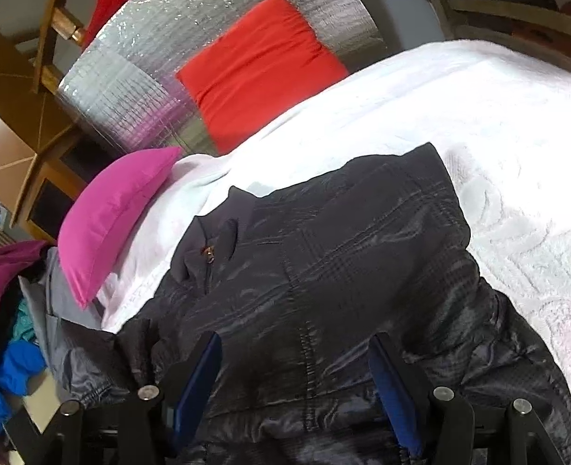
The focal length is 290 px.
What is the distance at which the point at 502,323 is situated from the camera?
0.111 m

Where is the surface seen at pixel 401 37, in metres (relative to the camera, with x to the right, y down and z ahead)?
(0.366, -0.642, 0.723)

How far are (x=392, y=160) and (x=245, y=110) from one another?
0.528m

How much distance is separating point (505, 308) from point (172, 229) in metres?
0.566

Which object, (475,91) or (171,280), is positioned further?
(171,280)

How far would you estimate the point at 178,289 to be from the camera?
363 millimetres

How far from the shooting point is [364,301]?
17.2 centimetres

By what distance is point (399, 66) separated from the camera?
1.469 ft

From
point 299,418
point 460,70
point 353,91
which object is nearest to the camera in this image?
point 299,418

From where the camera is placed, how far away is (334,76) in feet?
2.018

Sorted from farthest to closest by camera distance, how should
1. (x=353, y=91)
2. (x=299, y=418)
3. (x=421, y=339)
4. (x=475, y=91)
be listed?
(x=353, y=91) → (x=475, y=91) → (x=299, y=418) → (x=421, y=339)

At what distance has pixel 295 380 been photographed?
17.1cm

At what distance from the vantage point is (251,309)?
0.783ft

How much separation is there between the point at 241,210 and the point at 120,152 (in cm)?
83.3

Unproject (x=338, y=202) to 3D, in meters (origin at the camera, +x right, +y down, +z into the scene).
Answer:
(0.047, -0.026, 0.251)

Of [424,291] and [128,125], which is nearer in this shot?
[424,291]

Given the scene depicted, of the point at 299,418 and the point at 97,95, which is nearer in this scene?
the point at 299,418

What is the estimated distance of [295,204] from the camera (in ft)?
1.015

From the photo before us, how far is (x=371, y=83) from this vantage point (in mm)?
465

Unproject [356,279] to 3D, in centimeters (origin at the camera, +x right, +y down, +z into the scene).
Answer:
(4.8, 3.1, 18.8)

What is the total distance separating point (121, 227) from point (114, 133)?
56.3 cm

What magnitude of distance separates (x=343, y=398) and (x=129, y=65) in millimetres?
1015

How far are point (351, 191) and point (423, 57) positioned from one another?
39.8 centimetres
